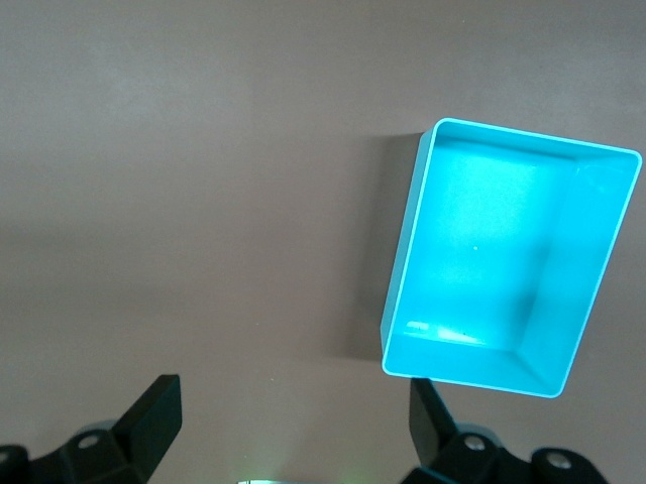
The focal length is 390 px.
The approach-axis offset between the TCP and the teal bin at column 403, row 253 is 0.308 m.
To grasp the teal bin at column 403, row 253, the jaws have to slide right.
